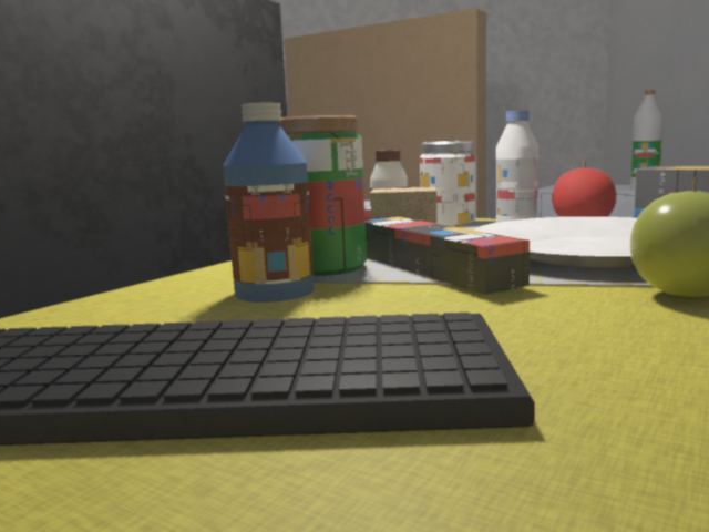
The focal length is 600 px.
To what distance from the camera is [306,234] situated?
48.6 cm

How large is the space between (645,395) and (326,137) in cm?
34.1

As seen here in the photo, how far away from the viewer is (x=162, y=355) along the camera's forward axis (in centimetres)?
31.4

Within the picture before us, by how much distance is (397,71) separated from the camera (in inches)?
89.79

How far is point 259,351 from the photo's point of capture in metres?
0.31

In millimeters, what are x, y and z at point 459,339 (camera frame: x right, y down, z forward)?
(56, 39, 315)

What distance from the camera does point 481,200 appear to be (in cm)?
222.9

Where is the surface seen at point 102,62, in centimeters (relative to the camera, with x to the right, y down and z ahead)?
(-32.8, -26.6, 79.8)

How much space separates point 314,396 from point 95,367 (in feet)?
0.39

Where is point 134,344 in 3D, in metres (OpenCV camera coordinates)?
(-0.121, 0.043, 0.335)

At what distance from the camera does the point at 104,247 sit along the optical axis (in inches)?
32.35

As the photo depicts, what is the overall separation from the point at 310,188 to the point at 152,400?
0.30m

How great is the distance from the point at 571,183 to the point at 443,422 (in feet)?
1.91

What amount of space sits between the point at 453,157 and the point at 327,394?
58.8cm

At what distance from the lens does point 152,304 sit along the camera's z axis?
0.49 meters

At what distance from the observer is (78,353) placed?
324mm

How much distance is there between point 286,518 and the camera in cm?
20.0
